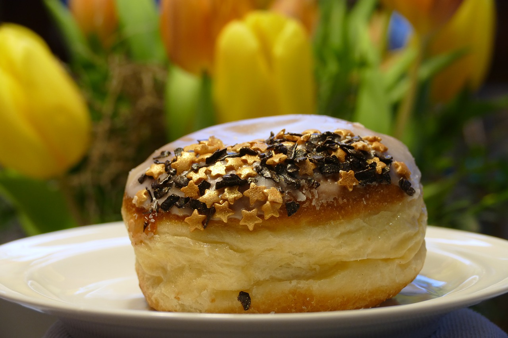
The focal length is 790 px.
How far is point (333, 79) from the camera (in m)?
0.41
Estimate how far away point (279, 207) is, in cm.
22.9
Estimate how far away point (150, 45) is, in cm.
44.6
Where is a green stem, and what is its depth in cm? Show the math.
Pixel: (409, 95)
Endpoints: (397, 138), (424, 41)
Size in pixels = √((424 − 397)² + (138 − 41)²) = 101 px
True size ≈ 4.8 cm
Distance from the camera = focal length × true size ÷ size in pixels = 790 × 4.8 ÷ 101 = 37.5 cm
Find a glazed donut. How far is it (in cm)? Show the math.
Pixel: (277, 216)
Endpoints: (127, 227), (424, 209)
Size in pixels = √((424 − 127)² + (227 − 209)²) = 298 px
True size ≈ 9.0 cm
Distance from the camera = focal length × true size ÷ size in pixels = 790 × 9.0 ÷ 298 = 23.9 cm
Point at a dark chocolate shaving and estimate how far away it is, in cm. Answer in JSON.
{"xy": [230, 181], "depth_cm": 23.4}
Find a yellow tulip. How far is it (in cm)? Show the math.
Pixel: (263, 68)
Endpoints: (241, 118), (283, 16)
Size in pixels = √((283 − 241)² + (118 − 16)²) = 110 px
True size ≈ 4.9 cm
Distance from the camera = focal length × true size ÷ size in pixels = 790 × 4.9 ÷ 110 = 35.2 cm
